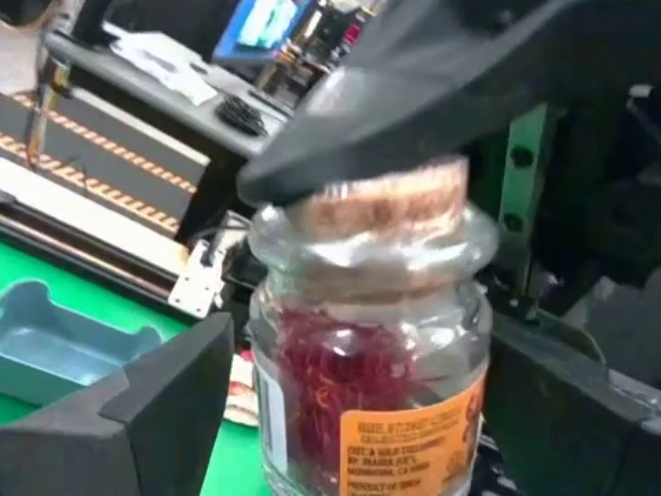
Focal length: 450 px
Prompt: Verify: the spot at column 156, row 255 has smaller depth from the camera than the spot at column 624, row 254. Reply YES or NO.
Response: NO

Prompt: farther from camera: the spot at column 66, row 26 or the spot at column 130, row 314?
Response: spot at column 66, row 26

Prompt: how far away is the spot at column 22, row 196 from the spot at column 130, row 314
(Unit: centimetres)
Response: 24.9

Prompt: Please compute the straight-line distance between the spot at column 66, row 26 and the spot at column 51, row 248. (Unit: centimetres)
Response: 53.4

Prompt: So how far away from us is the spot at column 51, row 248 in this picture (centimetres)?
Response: 54.3

